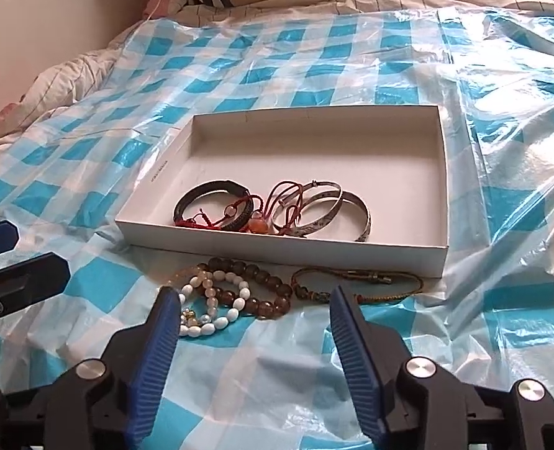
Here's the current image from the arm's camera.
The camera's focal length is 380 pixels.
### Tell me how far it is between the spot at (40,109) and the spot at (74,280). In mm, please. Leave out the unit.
576

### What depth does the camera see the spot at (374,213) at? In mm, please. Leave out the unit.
319

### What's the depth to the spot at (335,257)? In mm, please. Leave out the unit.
277

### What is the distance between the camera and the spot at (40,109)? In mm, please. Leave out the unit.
669

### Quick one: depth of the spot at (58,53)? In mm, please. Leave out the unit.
894

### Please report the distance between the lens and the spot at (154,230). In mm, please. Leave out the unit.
324

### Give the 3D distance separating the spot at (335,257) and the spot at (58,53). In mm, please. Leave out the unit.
1049

